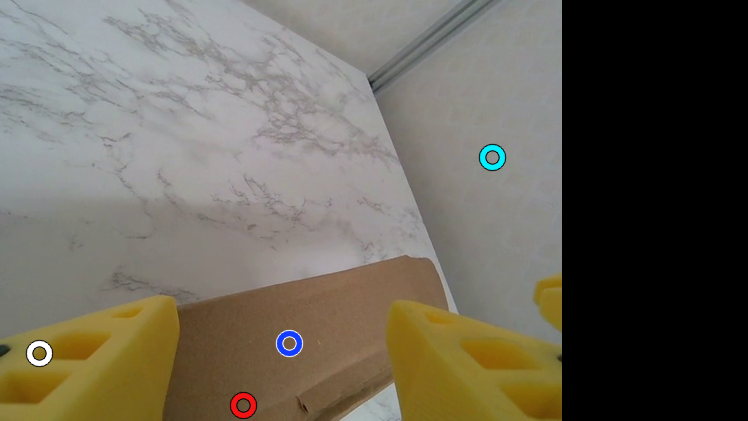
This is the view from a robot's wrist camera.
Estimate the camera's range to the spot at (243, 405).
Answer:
Roughly 11.2cm
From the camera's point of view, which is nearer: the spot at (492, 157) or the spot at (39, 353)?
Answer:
The spot at (39, 353)
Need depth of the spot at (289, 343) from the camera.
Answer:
Roughly 13.6cm
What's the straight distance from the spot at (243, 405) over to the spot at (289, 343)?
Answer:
Roughly 3.1cm
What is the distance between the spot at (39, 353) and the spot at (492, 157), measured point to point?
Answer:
Roughly 73.2cm
